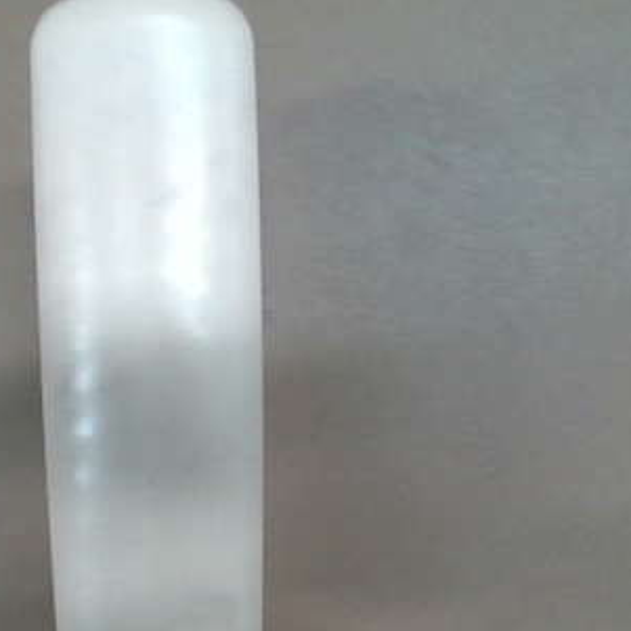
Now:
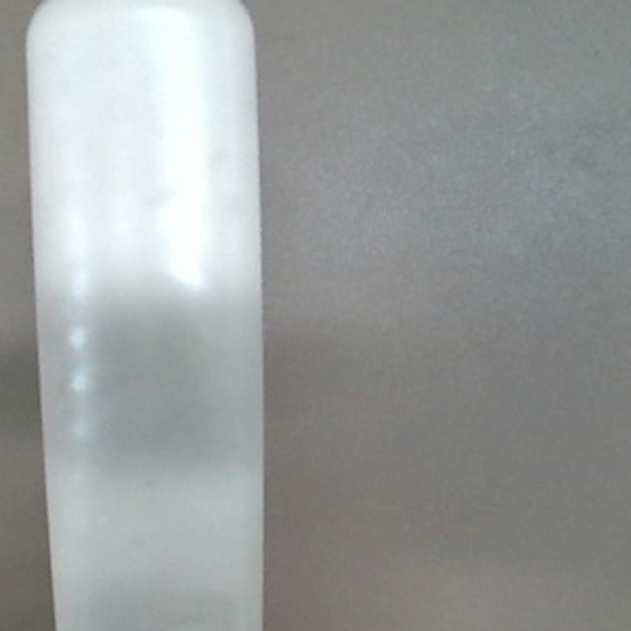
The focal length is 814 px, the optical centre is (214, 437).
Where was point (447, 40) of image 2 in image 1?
out of view
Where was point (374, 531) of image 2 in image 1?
[596, 537]
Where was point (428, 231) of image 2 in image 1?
out of view
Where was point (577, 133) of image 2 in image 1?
out of view
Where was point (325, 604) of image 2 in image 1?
out of view
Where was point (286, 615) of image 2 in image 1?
out of view
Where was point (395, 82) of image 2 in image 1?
out of view
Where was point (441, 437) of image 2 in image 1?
out of view
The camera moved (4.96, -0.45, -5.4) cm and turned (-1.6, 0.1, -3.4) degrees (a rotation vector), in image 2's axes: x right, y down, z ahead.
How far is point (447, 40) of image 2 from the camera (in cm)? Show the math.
Same point in image 1: out of view, so can't triangulate
Depth by eye ≈ 24.9 cm
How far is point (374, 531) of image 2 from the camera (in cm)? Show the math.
Same point in image 1: (596, 537)
Lens distortion: small
Corrected for the turn = (596, 537) rotated by (1.6, -0.1, 3.4) degrees = (587, 536)
Disparity in x = 587 − 374 = 213 px
Pixels from centre = 587 − 214 = 373 px
Depth = (focal length × move right − pixels from centre × move ahead) / disparity = (814 × 4.96 − 373 × (-5.4)) / 213 = (4037.44 − (-2014.2)) / 213 = 6051.64 / 213 = 28.4 cm
